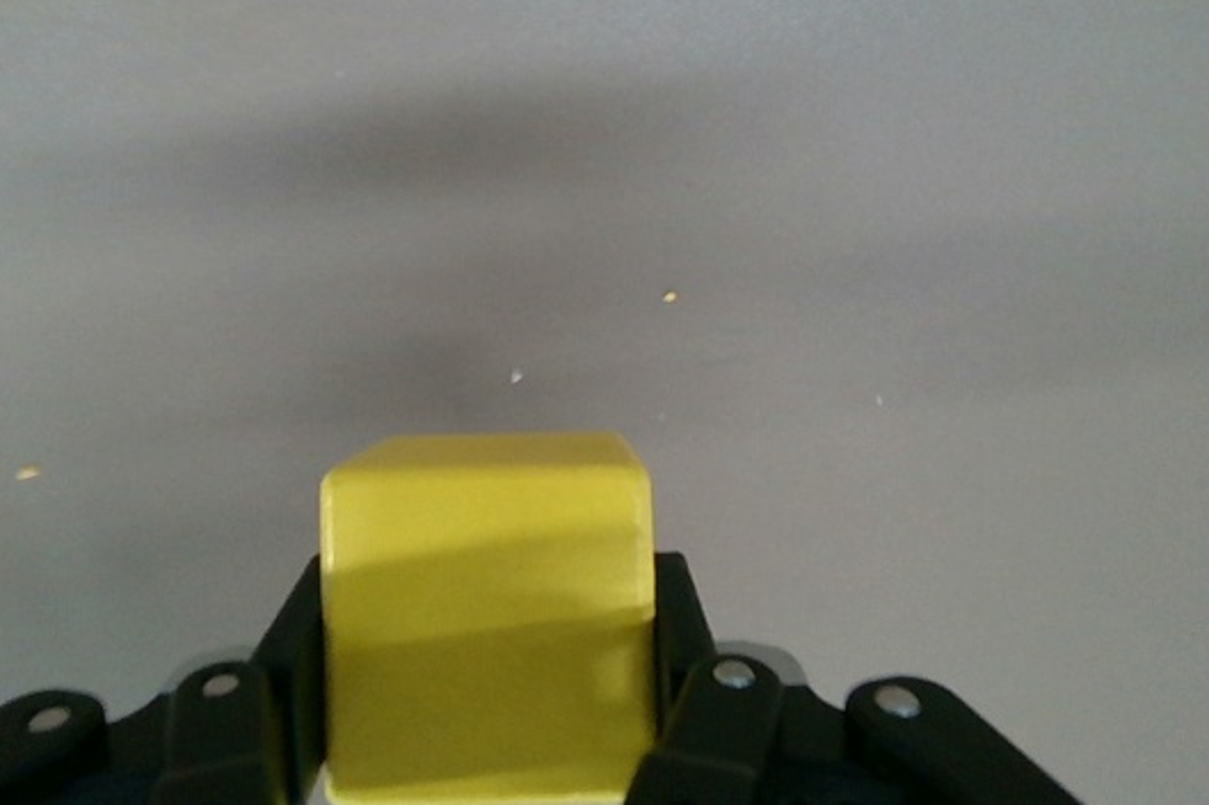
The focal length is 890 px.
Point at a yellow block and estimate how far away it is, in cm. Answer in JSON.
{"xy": [487, 556], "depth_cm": 12.9}
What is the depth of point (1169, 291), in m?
0.290
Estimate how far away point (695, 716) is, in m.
0.105
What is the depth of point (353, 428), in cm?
32.0
